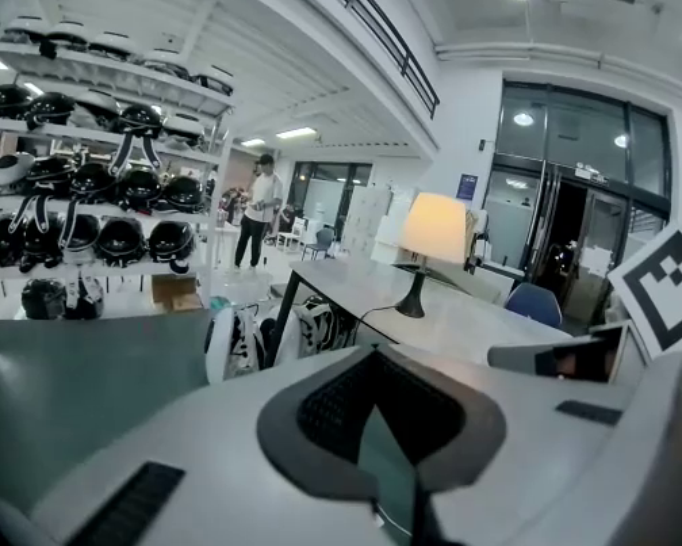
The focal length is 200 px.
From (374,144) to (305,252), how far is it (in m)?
2.859

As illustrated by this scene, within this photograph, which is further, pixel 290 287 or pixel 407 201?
pixel 407 201

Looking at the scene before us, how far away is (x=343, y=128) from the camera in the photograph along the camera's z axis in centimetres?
347.5

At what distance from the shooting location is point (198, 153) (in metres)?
1.096

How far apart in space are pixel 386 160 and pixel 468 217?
2170mm

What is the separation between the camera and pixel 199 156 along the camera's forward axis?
1111mm

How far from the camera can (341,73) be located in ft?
4.902

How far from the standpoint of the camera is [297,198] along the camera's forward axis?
217.00 inches

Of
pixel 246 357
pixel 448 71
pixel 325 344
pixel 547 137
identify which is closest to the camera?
pixel 246 357

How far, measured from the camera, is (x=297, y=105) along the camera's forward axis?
2.856 m

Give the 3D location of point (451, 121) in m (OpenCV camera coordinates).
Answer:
(2.015, -2.833, 2.859)

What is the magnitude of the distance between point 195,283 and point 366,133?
12.530 ft

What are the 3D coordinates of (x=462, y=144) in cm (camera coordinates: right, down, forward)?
(212.7, -228.1, 281.8)

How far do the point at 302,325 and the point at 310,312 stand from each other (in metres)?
0.113

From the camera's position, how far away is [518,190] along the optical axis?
8.256 feet

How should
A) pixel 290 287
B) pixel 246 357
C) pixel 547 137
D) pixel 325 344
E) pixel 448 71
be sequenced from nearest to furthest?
1. pixel 290 287
2. pixel 246 357
3. pixel 325 344
4. pixel 547 137
5. pixel 448 71

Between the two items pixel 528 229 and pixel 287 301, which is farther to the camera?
pixel 528 229

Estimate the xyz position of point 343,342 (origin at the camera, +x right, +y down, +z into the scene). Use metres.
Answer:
(0.008, 0.477, 1.403)

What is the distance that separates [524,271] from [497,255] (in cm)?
53.0

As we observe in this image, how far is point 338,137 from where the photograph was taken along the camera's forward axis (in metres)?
4.019

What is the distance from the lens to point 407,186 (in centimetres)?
357.3

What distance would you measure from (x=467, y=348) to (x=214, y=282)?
2644mm

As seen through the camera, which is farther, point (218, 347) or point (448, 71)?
point (448, 71)
